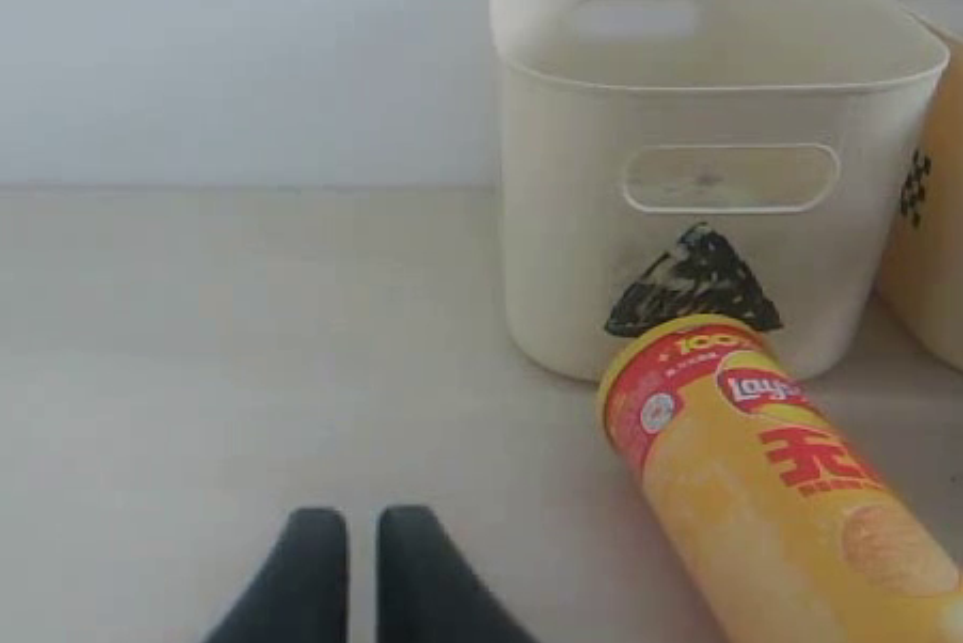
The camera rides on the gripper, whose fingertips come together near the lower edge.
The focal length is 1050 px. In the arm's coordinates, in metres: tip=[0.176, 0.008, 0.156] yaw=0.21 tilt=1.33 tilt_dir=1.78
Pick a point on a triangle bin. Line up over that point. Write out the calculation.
Triangle bin: pixel (712, 154)
Going straight down, the gripper lands: below the image
Offset right in the image ≈ 0.136 m
Offset up in the image ≈ 0.308 m
Image right, in the arm's axes = (cos(yaw), sin(yaw)) = (cos(0.21), sin(0.21)) = (0.978, 0.208)
Image up, in the arm's axes = (-sin(yaw), cos(yaw)) = (-0.208, 0.978)
Move = offset right × image right + offset up × image up = 0.136 × (0.978, 0.208) + 0.308 × (-0.208, 0.978) = (0.069, 0.330) m
Goal = tip + move = (0.176, 0.008) + (0.069, 0.330) = (0.245, 0.338) m
Length of the move = √(0.069² + 0.330²) = 0.337 m
Lined up already (within 0.02 m)? 0.337 ≥ 0.02, so no
